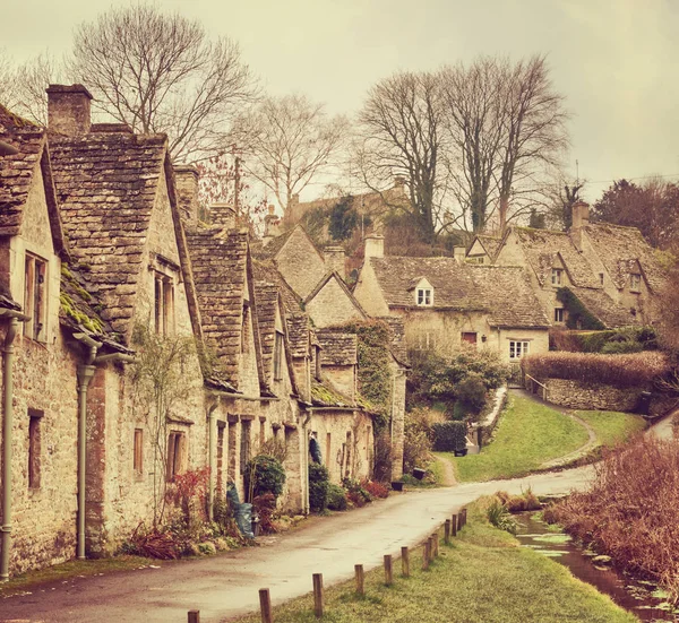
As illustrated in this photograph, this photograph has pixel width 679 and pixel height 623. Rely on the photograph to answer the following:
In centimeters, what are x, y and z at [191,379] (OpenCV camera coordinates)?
(-295, 136, 2431)

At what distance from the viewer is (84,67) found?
49.4 meters

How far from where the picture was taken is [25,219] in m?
17.4

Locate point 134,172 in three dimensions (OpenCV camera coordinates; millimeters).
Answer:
(-3810, -2582, 22578)

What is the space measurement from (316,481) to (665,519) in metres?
11.3

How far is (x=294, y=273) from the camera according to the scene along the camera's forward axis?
65.8 m

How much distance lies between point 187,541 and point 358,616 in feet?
22.6

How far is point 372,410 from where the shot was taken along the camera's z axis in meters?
50.8

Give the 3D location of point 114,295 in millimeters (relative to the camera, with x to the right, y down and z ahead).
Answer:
(-3890, -274, 21078)

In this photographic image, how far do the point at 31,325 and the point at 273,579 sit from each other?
225 inches

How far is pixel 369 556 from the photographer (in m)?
23.9

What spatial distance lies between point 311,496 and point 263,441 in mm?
5065

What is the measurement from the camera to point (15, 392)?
54.0ft

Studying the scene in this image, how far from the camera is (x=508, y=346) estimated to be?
3004 inches

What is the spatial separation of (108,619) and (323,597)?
338 centimetres

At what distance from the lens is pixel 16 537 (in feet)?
54.0

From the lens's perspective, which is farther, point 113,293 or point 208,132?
point 208,132

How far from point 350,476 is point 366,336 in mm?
10021

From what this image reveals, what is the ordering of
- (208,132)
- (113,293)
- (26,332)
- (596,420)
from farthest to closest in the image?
(596,420), (208,132), (113,293), (26,332)

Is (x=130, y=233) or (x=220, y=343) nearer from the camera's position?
(x=130, y=233)

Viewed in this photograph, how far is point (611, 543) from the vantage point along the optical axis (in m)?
30.3

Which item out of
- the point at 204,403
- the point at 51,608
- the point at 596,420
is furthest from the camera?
the point at 596,420
